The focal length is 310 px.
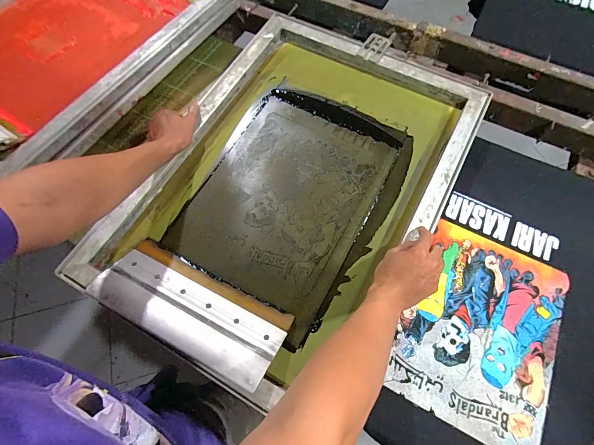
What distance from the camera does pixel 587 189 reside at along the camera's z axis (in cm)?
65.8

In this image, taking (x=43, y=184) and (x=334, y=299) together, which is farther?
(x=334, y=299)

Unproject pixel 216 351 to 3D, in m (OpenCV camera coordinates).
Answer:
(-0.114, 0.183, 0.442)

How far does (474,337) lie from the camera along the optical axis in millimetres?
506

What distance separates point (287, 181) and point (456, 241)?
337 millimetres

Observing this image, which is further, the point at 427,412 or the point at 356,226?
the point at 356,226

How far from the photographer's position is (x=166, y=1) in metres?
0.721

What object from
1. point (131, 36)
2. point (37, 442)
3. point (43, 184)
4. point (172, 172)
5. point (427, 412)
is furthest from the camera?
point (131, 36)

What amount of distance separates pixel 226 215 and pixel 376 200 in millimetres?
284

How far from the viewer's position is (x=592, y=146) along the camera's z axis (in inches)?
25.59

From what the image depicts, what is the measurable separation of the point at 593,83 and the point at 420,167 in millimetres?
468

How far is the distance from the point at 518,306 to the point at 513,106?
0.417 meters

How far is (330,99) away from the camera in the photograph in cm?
68.3

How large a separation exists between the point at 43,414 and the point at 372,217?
499 millimetres

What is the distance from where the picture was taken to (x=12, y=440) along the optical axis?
0.188 meters

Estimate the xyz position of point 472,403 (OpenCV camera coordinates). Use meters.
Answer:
(0.264, 0.271, 0.467)

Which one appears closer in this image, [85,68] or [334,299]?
[334,299]

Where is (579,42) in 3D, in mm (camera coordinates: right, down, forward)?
(775, -495, 855)

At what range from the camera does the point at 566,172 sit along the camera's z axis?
0.669 meters

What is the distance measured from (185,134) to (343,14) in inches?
21.28

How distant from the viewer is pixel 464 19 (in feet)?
7.467

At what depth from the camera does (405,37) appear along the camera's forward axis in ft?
2.555

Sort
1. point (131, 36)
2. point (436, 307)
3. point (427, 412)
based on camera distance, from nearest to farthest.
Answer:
point (427, 412), point (436, 307), point (131, 36)
